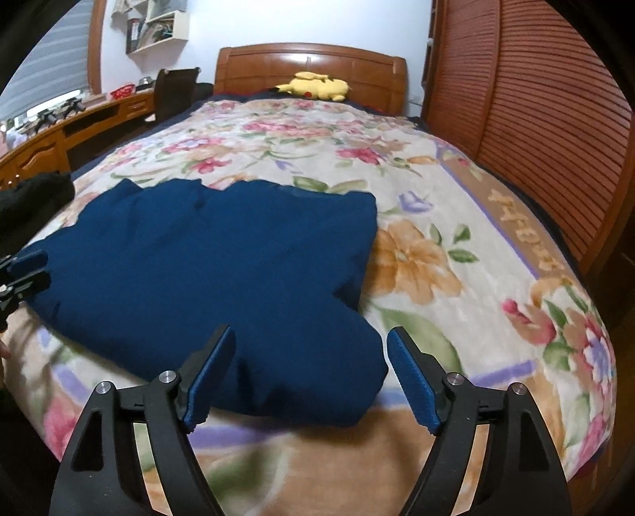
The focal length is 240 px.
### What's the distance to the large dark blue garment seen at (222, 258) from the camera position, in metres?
0.215 metres.

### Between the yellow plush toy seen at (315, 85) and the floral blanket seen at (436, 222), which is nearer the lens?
The floral blanket.

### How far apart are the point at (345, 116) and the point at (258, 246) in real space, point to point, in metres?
1.257 metres.

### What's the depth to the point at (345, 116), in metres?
1.172 metres.

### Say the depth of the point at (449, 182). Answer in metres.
0.479 metres.

